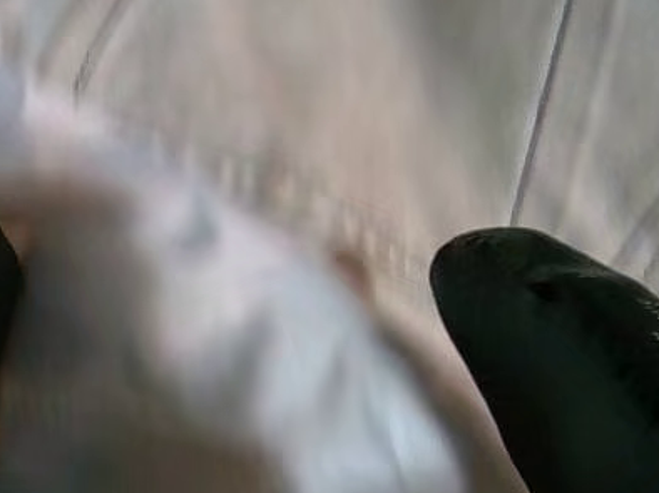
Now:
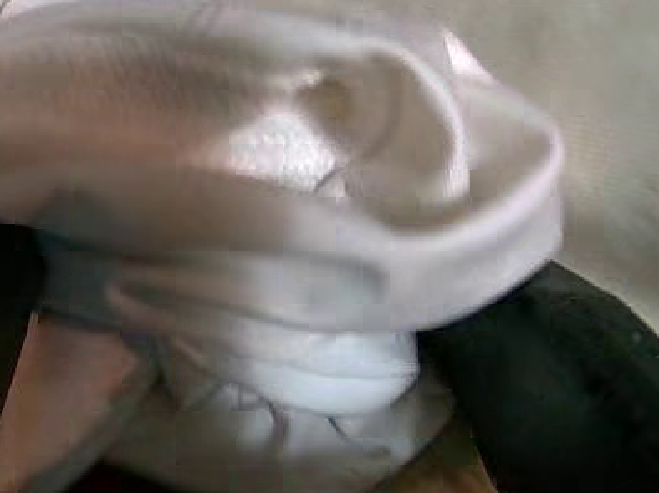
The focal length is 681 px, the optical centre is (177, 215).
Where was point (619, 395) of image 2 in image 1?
on the gripper
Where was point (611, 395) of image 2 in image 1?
on the gripper
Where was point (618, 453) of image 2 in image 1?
on the gripper
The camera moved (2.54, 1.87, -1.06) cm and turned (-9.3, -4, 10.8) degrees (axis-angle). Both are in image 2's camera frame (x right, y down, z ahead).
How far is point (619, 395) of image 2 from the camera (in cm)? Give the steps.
Match in image 1: it moves with the camera, so can't triangulate
Depth ≈ 6.3 cm
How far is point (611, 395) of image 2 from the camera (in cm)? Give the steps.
Match in image 1: it moves with the camera, so can't triangulate
Depth ≈ 6.3 cm
